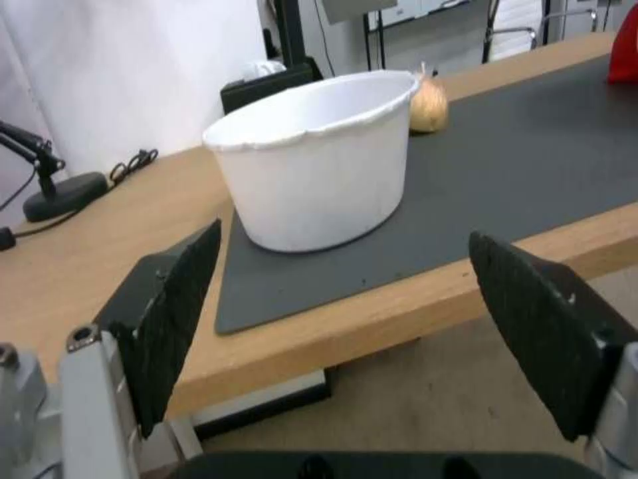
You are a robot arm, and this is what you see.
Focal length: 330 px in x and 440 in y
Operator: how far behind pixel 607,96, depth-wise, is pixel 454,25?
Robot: 98 inches
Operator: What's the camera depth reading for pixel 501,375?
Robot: 43 inches
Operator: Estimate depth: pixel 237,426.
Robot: 45 inches
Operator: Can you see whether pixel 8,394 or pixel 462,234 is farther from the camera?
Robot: Pixel 462,234
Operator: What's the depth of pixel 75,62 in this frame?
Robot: 28 inches
